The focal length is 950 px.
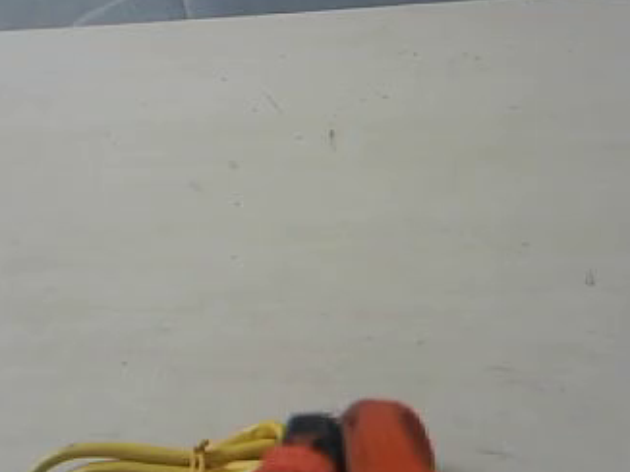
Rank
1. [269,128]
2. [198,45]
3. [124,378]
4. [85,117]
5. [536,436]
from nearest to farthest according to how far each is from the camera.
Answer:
[536,436] < [124,378] < [269,128] < [85,117] < [198,45]

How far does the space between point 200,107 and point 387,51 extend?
0.13 m

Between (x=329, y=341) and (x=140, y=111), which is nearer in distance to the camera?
(x=329, y=341)

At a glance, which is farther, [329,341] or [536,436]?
[329,341]

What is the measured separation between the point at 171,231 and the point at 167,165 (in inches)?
2.55

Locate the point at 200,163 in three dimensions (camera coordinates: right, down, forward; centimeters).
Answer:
(-6.4, -4.0, 52.8)

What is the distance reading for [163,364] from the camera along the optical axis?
400mm

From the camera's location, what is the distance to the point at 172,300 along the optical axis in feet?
1.42

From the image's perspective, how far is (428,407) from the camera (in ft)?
1.19

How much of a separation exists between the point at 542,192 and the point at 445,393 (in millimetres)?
143

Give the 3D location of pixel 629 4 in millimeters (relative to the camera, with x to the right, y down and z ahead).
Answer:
(207, -152, 627)

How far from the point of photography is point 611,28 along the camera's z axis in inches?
23.64

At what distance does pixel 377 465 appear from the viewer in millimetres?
98

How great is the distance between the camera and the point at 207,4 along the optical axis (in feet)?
2.74

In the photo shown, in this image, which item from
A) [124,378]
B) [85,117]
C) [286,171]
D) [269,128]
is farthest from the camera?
[85,117]

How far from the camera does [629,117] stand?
51.2cm

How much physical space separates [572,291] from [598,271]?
0.69 inches

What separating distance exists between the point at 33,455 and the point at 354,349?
13.1 centimetres

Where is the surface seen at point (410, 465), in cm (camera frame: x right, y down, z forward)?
(1.0, 2.4, 9.8)

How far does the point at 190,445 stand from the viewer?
362 mm

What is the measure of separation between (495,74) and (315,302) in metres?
0.23

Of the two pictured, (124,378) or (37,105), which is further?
(37,105)

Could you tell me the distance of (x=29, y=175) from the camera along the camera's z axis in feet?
1.77
